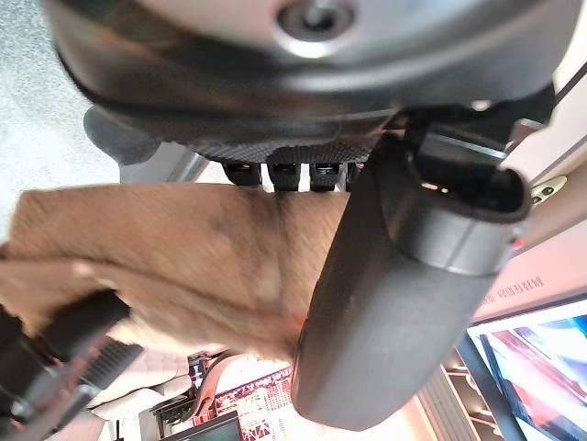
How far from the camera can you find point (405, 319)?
5.8 centimetres

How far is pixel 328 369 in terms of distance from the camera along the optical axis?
74 millimetres

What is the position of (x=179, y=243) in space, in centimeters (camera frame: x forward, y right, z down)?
(12.1, -5.5, 0.4)

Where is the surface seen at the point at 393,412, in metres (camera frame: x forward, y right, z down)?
(0.078, 0.024, 0.049)

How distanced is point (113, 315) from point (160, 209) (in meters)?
0.060

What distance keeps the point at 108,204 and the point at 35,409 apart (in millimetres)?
115

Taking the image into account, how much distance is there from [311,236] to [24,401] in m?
0.165

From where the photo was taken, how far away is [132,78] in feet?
0.157

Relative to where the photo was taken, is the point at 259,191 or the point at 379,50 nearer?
the point at 379,50

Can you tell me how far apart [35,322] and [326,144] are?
16.8cm

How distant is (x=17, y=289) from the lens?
0.130 metres

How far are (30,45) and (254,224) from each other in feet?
2.267

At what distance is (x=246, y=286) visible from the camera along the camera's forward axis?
0.380 ft

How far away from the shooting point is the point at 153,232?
12.3cm

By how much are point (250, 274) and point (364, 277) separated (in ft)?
0.225

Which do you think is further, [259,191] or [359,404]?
[259,191]

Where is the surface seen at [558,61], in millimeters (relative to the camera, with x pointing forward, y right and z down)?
(45, 41, -28)

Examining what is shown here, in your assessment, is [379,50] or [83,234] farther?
[83,234]

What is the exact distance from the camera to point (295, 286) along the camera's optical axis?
0.115m

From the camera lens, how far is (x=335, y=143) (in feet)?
0.214

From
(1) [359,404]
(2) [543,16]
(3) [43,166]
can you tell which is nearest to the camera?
(2) [543,16]

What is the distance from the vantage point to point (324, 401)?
0.265 ft

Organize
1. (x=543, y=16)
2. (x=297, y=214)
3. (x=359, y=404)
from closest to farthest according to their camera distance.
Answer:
(x=543, y=16) < (x=359, y=404) < (x=297, y=214)
